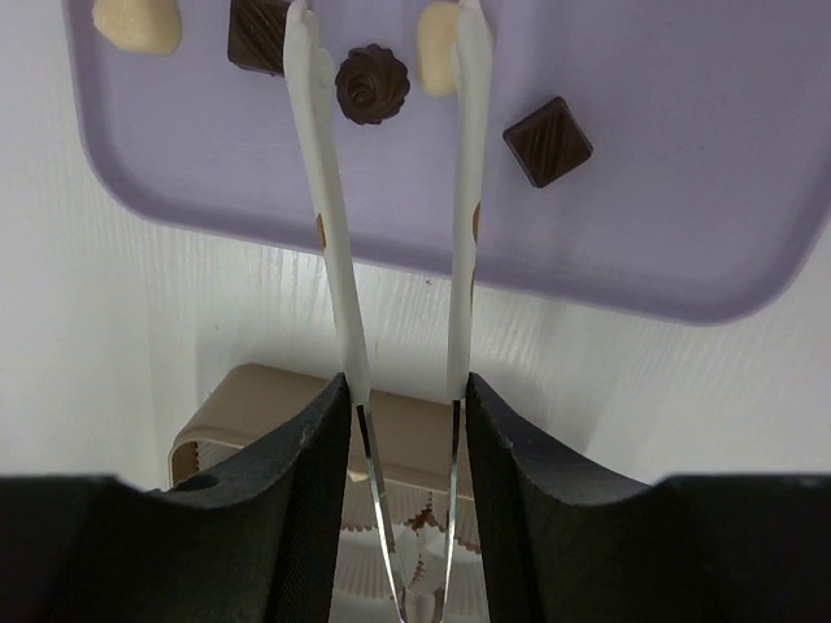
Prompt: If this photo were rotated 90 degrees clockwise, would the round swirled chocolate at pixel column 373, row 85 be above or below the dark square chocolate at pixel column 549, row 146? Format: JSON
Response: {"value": "above"}

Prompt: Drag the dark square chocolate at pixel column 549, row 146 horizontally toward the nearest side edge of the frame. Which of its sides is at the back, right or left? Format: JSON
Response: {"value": "left"}

